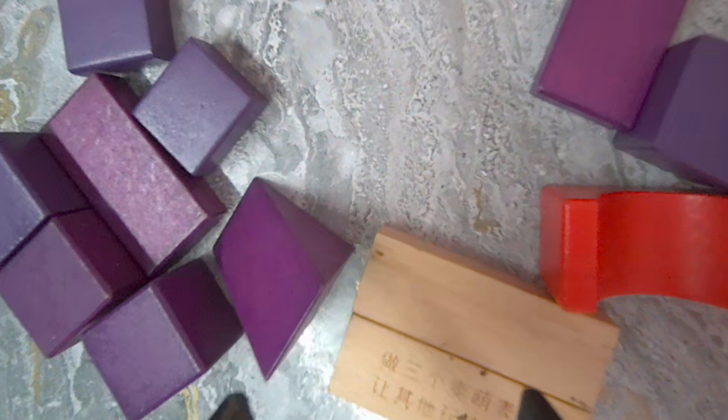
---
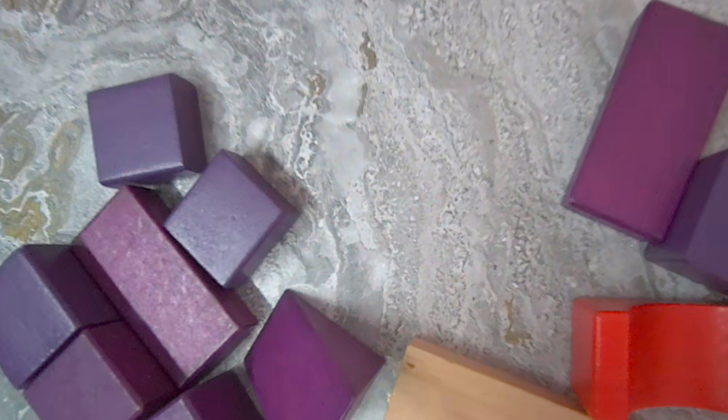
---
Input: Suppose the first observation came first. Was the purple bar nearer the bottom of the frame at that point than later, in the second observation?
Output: No
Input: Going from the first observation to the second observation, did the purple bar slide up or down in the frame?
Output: Down
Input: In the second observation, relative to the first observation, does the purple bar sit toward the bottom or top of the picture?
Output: Bottom
